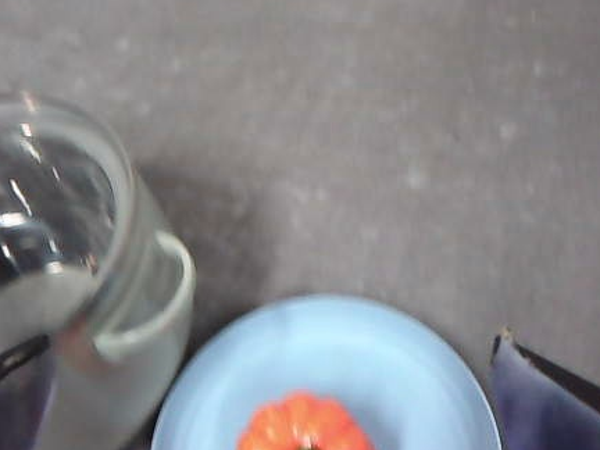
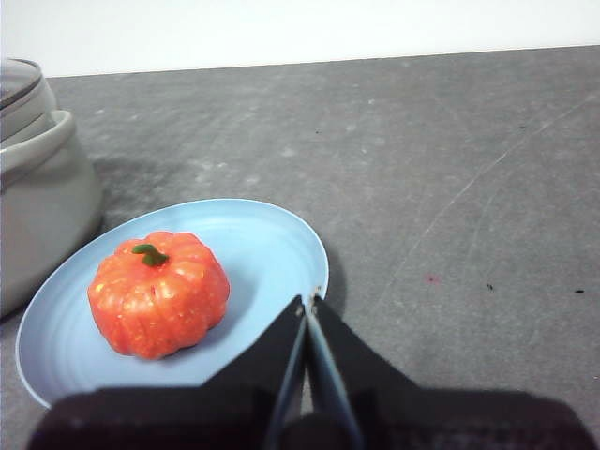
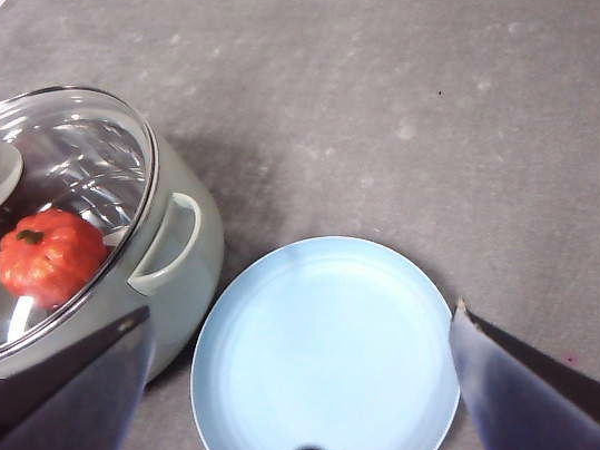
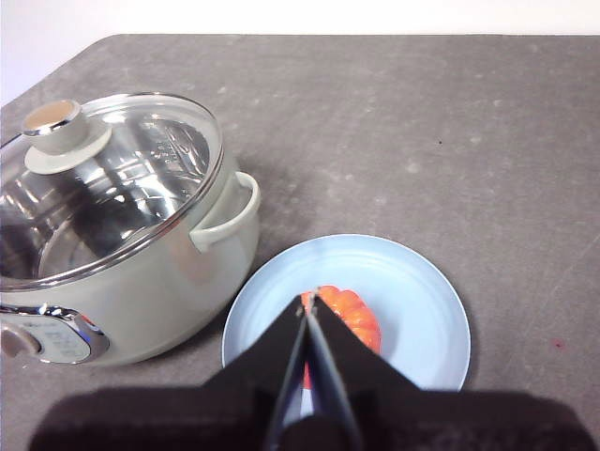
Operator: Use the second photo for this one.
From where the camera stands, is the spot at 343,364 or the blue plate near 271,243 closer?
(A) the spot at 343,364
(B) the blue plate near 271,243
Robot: A
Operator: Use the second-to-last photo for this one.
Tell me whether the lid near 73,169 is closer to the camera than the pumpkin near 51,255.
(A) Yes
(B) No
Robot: B
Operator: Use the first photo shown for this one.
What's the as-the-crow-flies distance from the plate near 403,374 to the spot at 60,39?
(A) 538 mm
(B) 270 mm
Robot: A
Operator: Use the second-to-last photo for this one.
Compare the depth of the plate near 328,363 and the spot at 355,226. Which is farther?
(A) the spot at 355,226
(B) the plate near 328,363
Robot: A
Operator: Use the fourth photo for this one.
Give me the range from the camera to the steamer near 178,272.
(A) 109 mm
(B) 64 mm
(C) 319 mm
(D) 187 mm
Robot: C
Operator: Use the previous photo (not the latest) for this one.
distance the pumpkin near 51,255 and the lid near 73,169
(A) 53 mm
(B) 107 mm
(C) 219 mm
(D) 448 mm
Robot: B
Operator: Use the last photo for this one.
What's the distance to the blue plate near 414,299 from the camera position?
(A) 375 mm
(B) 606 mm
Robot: A
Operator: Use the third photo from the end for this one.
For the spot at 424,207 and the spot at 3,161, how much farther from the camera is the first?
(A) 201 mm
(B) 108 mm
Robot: B
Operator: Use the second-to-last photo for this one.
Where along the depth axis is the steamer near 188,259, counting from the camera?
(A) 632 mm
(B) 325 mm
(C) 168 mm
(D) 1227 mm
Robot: B
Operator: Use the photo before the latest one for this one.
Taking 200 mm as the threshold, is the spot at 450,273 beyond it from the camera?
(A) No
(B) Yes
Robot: B
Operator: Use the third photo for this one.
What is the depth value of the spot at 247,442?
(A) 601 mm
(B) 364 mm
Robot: B
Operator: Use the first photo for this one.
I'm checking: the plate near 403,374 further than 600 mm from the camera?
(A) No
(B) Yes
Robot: A
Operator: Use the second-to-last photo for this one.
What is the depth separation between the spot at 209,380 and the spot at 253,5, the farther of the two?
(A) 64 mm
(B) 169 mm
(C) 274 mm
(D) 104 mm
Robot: C
